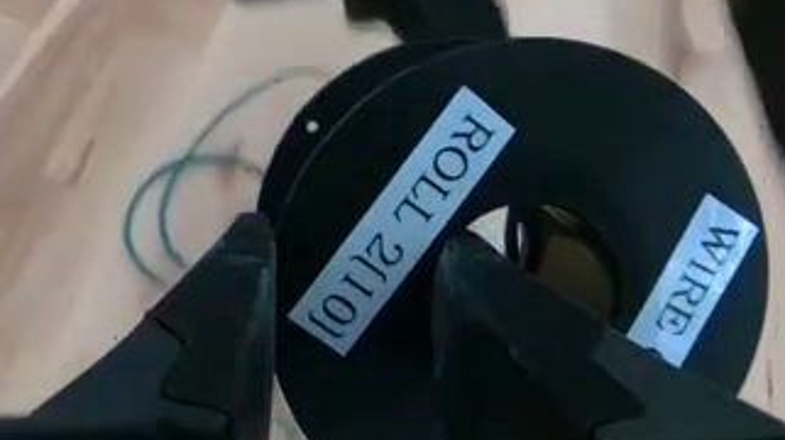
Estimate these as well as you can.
Along its longest axis, how long is the ROLL label at x=465, y=138?
1.5 inches
